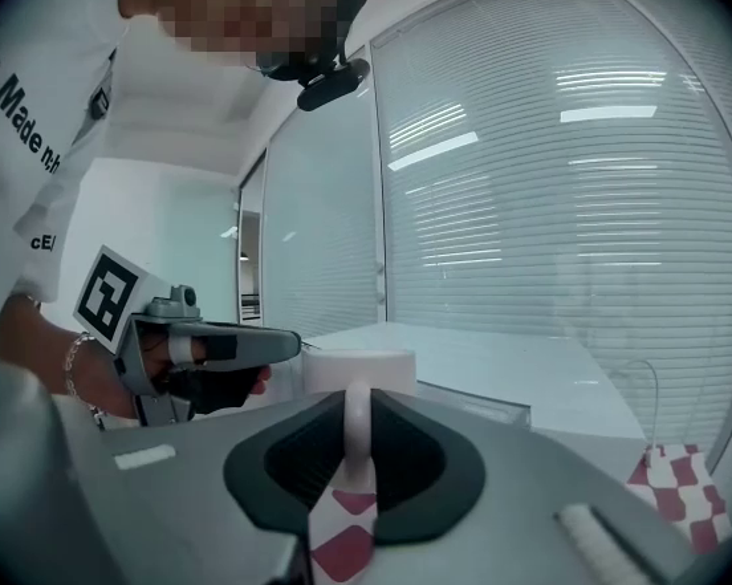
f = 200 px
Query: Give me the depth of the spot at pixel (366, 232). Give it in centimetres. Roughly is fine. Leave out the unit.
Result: 67
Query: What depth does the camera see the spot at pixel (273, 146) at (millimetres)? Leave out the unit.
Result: 1452
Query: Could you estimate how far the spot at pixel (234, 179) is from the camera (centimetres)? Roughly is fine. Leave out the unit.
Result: 223
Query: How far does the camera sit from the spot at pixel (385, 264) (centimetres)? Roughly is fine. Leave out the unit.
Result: 61
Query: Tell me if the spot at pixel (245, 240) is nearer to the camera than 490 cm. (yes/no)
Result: Yes.
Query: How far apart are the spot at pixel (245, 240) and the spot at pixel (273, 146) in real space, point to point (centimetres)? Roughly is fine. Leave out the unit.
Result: 136
